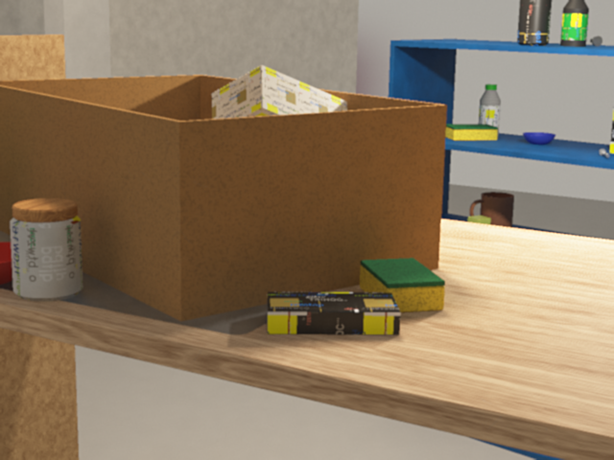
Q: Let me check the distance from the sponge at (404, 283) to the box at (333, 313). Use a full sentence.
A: distance from the sponge at (404, 283) to the box at (333, 313) is roughly 4.6 inches
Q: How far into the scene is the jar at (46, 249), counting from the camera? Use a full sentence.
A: The range from the camera to the jar at (46, 249) is 44.0 inches.
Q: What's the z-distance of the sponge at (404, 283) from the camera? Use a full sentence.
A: The range from the camera to the sponge at (404, 283) is 43.8 inches.
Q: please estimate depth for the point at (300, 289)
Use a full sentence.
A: The distance between the lens and the point at (300, 289) is 46.2 inches.
